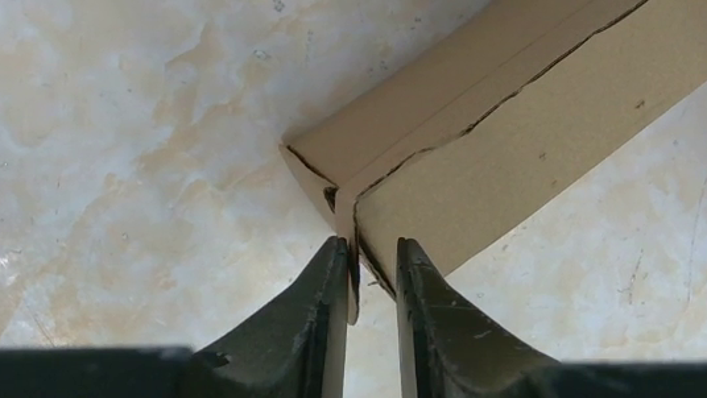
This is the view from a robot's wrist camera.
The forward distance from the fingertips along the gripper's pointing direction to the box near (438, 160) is 39 mm.
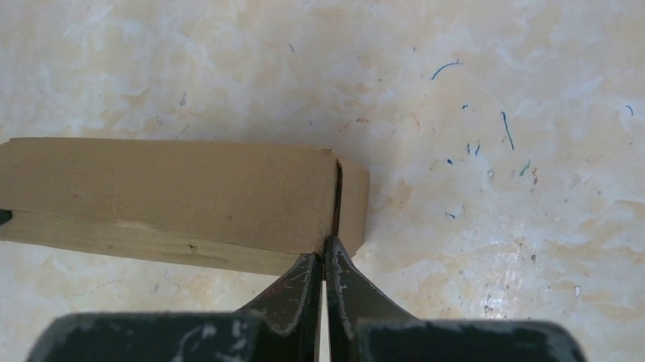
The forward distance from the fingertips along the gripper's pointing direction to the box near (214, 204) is 9 mm.
